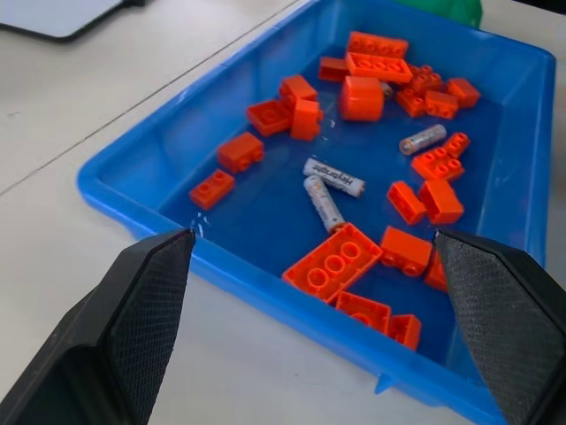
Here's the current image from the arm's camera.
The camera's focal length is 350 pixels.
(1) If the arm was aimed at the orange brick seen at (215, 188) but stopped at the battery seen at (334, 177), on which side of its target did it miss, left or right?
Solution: right
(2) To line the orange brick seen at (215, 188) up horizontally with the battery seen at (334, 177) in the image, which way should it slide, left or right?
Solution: right
